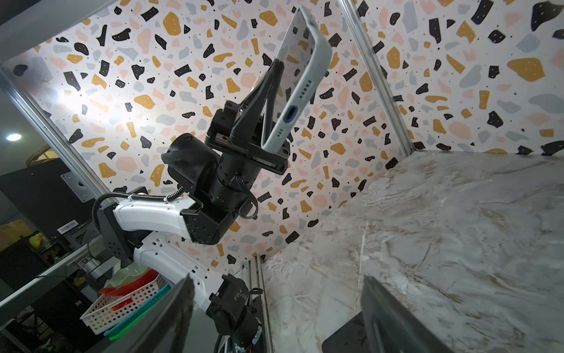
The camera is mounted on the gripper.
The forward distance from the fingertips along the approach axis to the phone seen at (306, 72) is 2 inches.
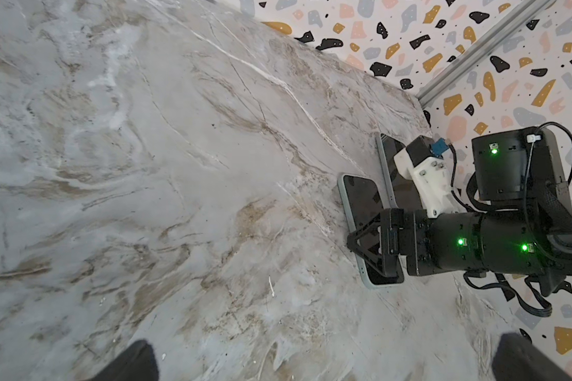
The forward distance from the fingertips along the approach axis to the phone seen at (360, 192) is 14 inches.
